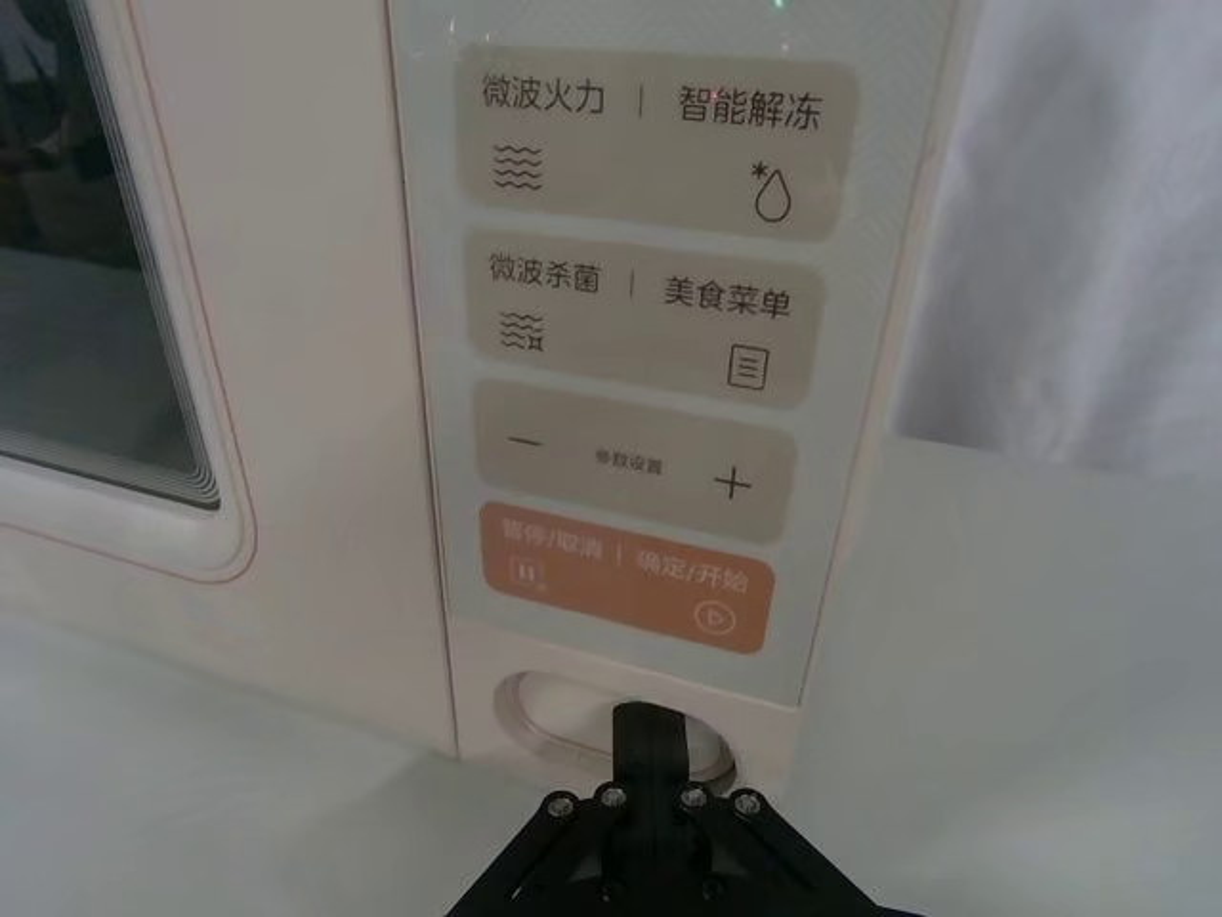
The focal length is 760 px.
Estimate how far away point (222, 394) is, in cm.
16.2
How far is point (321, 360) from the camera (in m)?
0.15
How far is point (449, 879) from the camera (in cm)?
18.3
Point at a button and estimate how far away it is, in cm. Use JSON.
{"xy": [575, 713], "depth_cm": 17.3}
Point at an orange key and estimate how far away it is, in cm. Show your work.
Pixel: (621, 579)
Endpoints: (482, 546), (771, 611)
Apparent size = √((771 - 482)² + (611 - 546)²) = 296 px
Actual size ≈ 5.9 cm
Depth = focal length × actual size / apparent size = 760 × 5.9 / 296 = 15.1 cm
